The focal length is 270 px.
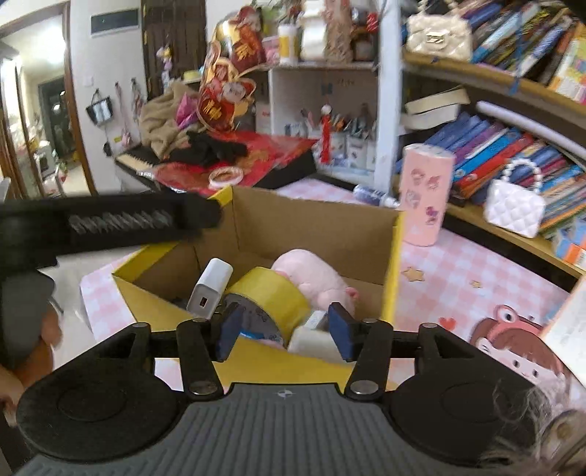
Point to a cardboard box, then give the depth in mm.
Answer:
(319, 223), 359 mm

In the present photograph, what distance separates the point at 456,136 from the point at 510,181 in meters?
0.156

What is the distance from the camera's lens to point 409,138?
0.554 m

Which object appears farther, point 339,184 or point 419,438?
point 339,184

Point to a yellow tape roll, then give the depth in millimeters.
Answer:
(273,297), 259 millimeters

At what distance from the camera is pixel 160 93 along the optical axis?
193.8cm

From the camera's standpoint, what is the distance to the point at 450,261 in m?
0.415

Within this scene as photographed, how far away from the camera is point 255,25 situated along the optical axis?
2.314 feet

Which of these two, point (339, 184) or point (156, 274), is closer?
point (156, 274)

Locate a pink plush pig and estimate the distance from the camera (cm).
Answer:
[311,273], 29.7 cm

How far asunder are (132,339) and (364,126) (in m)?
0.827

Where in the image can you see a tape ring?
(225, 178)

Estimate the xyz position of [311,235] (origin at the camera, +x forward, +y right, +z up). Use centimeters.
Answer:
(37.2, 4.0, 1.0)

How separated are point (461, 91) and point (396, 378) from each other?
0.548 metres

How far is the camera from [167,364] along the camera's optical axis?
0.277 meters

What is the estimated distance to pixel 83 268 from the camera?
1686 mm

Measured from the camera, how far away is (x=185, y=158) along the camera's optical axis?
75.3 cm

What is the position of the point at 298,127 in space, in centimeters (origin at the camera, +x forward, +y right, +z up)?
(86.4, 5.4, 38.9)

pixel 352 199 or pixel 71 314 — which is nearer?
pixel 352 199

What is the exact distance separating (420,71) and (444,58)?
128 mm

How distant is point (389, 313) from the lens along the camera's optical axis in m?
0.183

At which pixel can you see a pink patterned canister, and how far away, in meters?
(425,194), 0.402 meters

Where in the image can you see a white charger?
[210,288]
